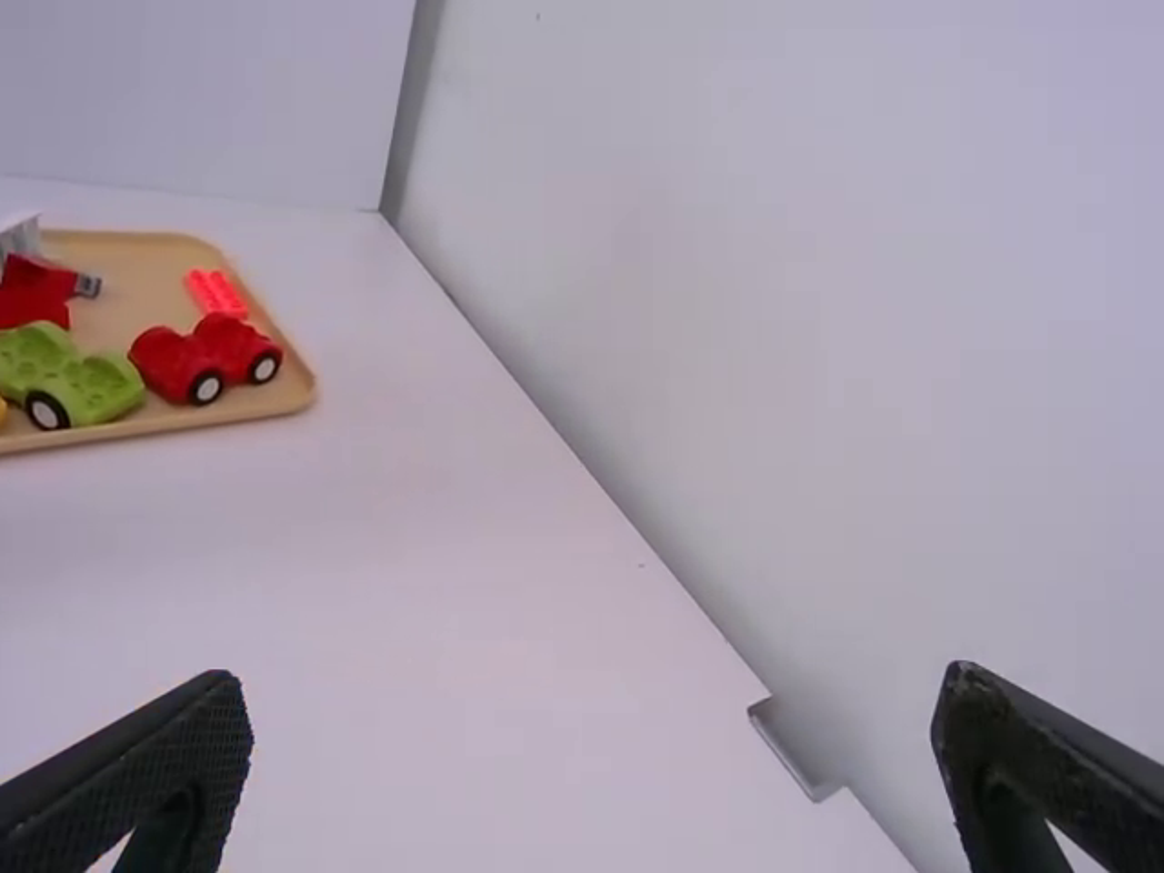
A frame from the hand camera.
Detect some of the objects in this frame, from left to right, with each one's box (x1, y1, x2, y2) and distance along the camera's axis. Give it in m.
beige tray: [0, 229, 315, 455], 0.595 m
green toy car: [0, 322, 146, 431], 0.436 m
red plastic block: [0, 255, 76, 329], 0.495 m
red toy car: [129, 313, 284, 406], 0.508 m
red plastic block: [186, 269, 249, 318], 0.588 m

